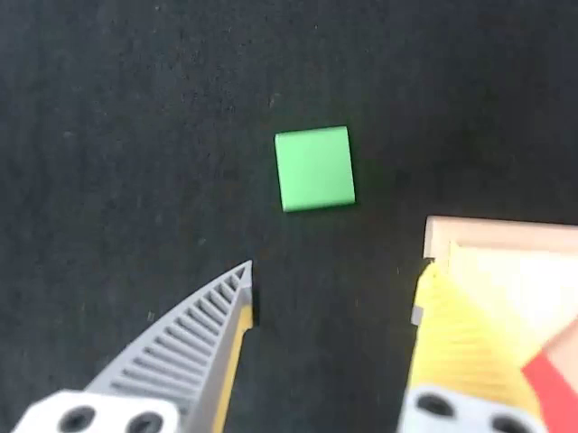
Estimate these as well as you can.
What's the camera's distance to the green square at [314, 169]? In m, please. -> Approximately 0.194 m.
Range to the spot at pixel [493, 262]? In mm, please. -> Maybe 200 mm.
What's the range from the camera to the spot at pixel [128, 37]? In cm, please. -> It's 19.9 cm away.
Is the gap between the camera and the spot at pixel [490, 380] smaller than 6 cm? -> No.
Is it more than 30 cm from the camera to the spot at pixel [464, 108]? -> No.
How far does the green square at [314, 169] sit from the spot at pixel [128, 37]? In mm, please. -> Close to 110 mm.
